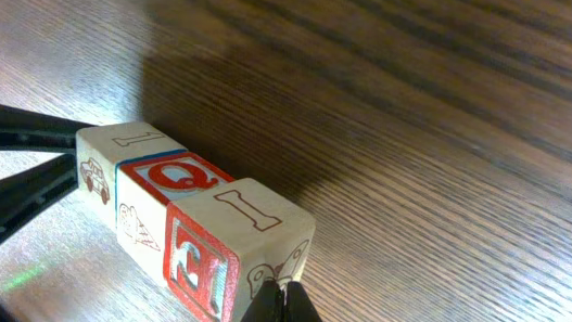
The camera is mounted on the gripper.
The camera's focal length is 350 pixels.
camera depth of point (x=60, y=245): 22.7 centimeters
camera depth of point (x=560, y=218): 8.8 centimeters
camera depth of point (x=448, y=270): 10.5 centimeters
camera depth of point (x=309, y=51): 10.9 centimeters
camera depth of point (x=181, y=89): 13.8 centimeters
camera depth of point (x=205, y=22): 12.4 centimeters
